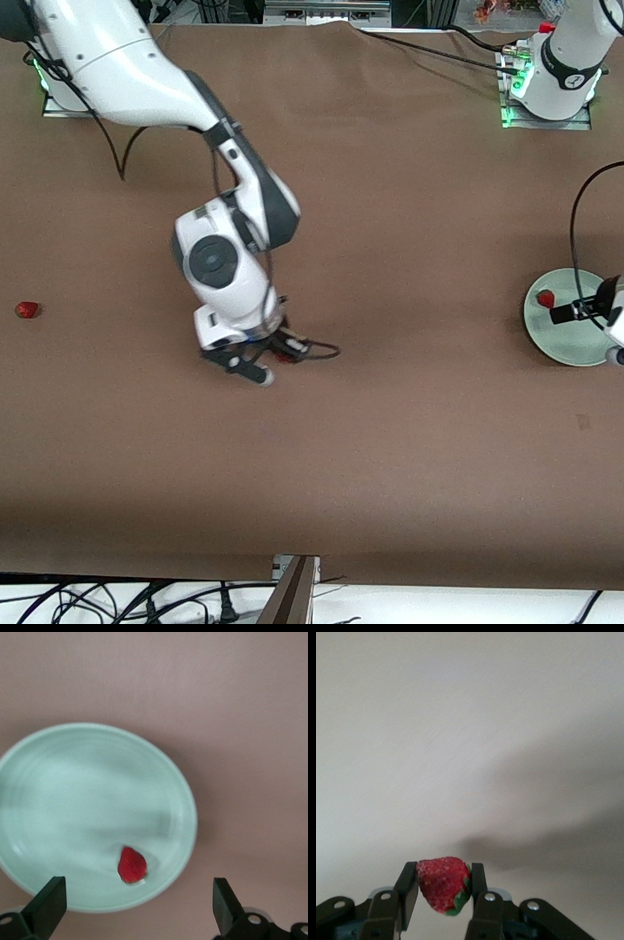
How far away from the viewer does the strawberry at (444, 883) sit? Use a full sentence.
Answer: From the viewpoint of this photo, the strawberry at (444, 883) is 127 millimetres away.
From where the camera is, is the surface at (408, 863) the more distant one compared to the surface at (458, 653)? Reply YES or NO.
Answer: NO
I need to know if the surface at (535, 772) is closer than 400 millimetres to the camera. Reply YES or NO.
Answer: YES
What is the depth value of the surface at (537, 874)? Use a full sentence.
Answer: The surface at (537, 874) has a depth from the camera of 190 millimetres.
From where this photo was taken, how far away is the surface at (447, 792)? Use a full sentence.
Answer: The surface at (447, 792) sits 196 millimetres from the camera.
